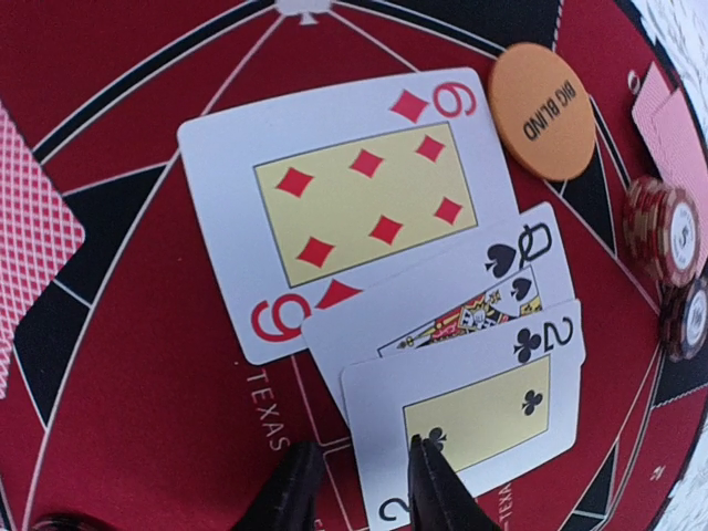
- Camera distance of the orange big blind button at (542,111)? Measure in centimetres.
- 10.6 cm
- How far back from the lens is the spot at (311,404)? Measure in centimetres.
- 9.4 cm
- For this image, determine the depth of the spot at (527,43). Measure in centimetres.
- 10.5 cm
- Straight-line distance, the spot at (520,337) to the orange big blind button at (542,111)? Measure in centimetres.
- 7.4 cm
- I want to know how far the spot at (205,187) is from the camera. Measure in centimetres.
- 8.5 cm
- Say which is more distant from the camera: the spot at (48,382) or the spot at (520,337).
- the spot at (520,337)
